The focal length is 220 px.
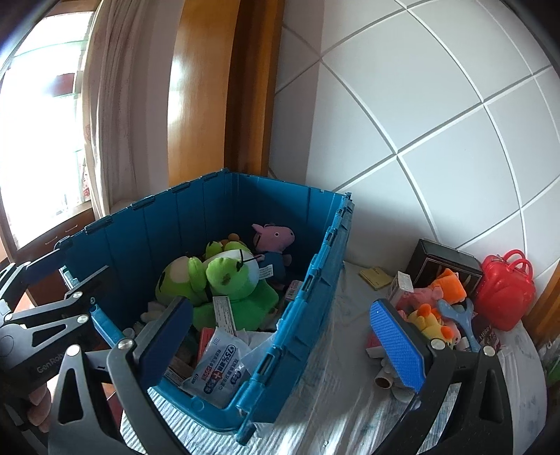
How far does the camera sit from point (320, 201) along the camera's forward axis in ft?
1.95

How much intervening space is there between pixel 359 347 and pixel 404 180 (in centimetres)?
53.8

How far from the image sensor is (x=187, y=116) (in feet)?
2.15

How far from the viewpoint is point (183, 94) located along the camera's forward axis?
619 mm

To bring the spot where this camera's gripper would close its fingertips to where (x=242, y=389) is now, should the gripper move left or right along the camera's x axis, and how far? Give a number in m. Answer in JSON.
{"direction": "left", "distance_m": 0.029}

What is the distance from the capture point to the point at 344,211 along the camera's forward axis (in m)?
0.44

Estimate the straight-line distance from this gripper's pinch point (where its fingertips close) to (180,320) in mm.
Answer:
62

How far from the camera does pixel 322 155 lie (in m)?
0.70

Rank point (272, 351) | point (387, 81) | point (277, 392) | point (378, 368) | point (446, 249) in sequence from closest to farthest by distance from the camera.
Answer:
point (277, 392) < point (272, 351) < point (378, 368) < point (387, 81) < point (446, 249)

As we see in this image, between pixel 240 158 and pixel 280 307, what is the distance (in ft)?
1.70

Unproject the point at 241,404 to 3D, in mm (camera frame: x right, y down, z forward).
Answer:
(-25, 112, 109)

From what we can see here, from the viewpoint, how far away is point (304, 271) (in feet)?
2.29

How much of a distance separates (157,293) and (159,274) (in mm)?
121

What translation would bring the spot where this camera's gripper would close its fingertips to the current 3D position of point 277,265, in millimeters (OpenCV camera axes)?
(-5, 45, 469)

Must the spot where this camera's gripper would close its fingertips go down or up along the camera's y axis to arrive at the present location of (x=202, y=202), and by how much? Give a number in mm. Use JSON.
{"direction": "up", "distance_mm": 132}

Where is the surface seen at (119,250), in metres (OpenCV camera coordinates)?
(-0.325, 0.027, 0.350)

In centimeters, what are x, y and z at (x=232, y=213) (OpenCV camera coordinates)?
(-15.9, -7.8, 71.6)

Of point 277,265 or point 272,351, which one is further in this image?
point 277,265

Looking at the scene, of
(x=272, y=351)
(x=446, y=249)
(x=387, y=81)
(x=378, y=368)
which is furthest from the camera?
(x=446, y=249)

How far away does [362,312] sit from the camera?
0.58m

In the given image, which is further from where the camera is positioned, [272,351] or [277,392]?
[272,351]

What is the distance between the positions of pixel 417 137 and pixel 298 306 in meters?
0.67

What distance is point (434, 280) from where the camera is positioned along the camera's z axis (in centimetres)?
54.2

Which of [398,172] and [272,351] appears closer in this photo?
[272,351]

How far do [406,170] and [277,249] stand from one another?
0.50 m

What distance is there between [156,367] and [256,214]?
0.64 meters

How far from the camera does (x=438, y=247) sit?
2.015 feet
